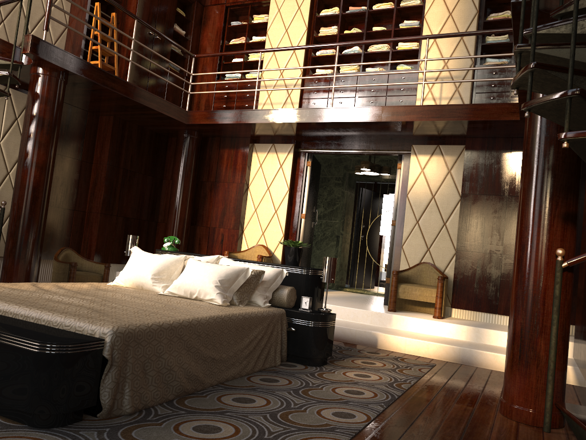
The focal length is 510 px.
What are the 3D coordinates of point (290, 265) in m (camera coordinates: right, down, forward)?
(-0.02, 0.35, 3.93)

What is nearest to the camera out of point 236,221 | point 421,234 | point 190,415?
point 190,415

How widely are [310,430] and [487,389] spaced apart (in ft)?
5.66

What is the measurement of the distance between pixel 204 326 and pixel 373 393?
1.08m

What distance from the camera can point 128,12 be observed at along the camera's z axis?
17.6ft

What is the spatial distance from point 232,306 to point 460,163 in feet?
11.3

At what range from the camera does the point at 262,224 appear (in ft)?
21.4

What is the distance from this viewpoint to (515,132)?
5.08m

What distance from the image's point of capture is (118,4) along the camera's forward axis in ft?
17.1

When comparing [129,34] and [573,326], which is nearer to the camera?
[573,326]

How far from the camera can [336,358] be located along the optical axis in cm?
382

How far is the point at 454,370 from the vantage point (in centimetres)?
393

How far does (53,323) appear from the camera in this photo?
2.20 m

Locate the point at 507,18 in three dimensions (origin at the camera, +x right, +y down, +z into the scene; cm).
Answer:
(241, -226, 569)

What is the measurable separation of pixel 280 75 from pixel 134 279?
4012 millimetres

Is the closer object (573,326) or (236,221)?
(573,326)

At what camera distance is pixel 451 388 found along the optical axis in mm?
3320

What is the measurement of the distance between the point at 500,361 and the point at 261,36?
5.19 metres

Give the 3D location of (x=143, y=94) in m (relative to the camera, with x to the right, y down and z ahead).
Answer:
(-1.65, -1.38, 5.60)

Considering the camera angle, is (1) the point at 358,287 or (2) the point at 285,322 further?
(1) the point at 358,287

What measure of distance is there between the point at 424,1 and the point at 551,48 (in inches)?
165

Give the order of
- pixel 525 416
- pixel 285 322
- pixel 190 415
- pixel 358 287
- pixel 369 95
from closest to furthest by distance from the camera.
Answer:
1. pixel 190 415
2. pixel 525 416
3. pixel 285 322
4. pixel 369 95
5. pixel 358 287

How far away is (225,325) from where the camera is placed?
281 centimetres
